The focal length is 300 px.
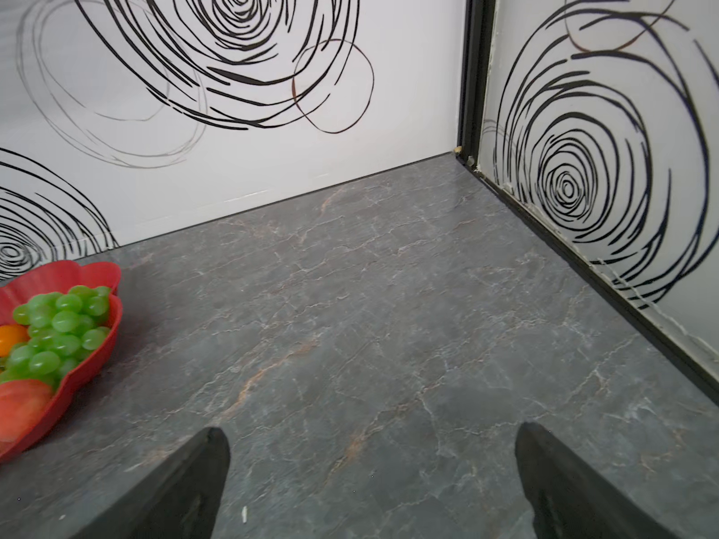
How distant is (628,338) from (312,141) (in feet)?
1.503

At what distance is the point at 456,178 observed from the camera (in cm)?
44.9

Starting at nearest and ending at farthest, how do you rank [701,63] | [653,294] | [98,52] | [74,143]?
1. [701,63]
2. [653,294]
3. [98,52]
4. [74,143]

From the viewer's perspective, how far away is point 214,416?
0.872ft

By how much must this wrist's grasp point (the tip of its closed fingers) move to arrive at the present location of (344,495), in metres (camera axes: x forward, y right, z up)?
(0.115, -0.012, -0.096)

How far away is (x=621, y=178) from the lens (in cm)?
29.1

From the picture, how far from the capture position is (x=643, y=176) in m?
0.272

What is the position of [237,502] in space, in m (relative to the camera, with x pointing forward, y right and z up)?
(0.219, -0.086, -0.155)

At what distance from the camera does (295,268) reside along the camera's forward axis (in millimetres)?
377

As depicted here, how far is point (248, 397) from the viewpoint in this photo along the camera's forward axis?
0.895ft

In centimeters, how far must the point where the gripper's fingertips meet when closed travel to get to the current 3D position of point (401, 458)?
14.9

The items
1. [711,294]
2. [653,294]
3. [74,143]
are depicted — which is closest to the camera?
[711,294]

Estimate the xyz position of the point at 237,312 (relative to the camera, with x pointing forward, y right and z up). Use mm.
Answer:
(344, -136, -45)

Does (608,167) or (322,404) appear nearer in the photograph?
(322,404)

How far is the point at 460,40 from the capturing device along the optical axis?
44.0cm

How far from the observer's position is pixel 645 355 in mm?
232

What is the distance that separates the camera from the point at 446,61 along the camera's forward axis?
45.4 centimetres

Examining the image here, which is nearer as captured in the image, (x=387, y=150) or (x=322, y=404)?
(x=322, y=404)

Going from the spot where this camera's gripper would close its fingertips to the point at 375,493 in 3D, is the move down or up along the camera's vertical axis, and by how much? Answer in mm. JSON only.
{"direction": "down", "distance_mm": 93}

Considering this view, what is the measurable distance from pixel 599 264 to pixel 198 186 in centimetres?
57.3

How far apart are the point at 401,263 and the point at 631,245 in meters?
0.237

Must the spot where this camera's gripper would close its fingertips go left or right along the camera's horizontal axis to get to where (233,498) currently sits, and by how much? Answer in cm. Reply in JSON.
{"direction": "left", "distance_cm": 9.3}

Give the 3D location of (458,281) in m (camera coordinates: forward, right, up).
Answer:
(0.317, 0.105, -0.012)

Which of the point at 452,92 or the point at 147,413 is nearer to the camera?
the point at 147,413

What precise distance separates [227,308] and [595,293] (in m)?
0.381

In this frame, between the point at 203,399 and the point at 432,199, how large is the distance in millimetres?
349

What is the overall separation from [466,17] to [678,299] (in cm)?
41.3
